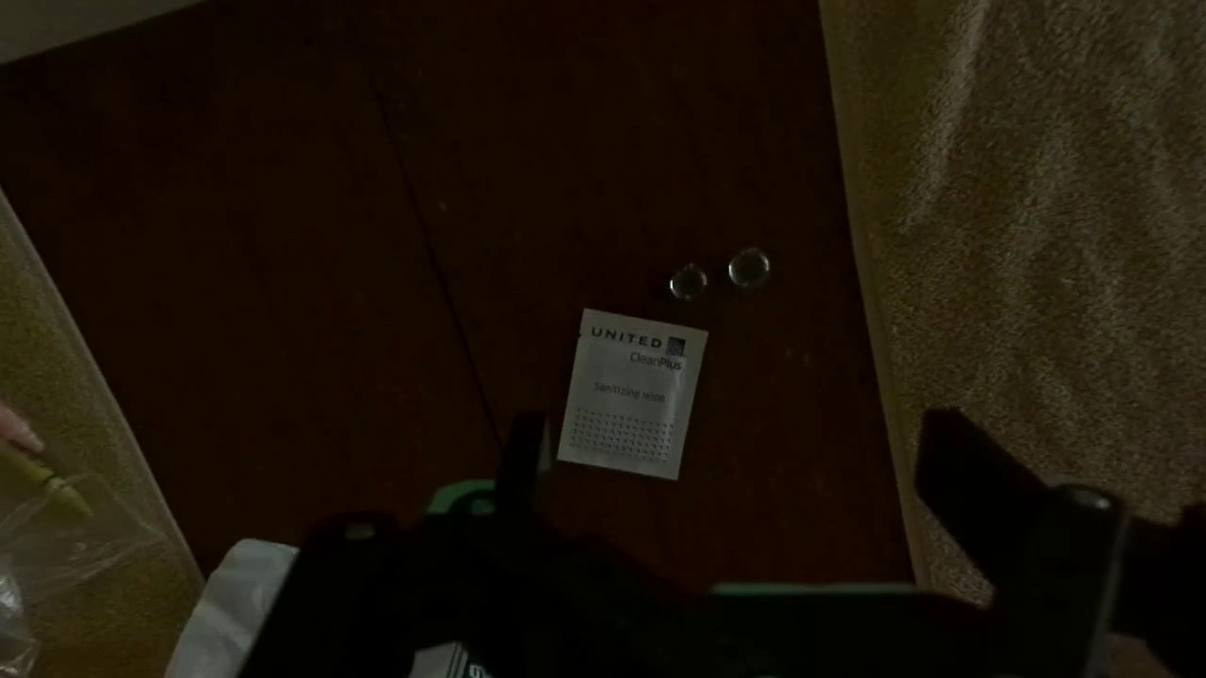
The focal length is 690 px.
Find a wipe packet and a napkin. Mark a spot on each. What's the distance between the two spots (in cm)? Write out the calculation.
Wipe packet: at (631, 395), depth ≈ 35.6 cm
Napkin: at (234, 604), depth ≈ 34.4 cm
Gap in the image plane ≈ 22.3 cm
Depth gap = 35.6 - 34.4 = 1.2 cm
Straight-line distance = sqrt(gap in the image plane^2 + depth gap^2) = sqrt(22.3^2 + 1.2^2) = 22.3 cm
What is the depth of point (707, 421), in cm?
35.9
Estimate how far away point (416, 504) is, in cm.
36.5
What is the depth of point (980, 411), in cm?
36.2
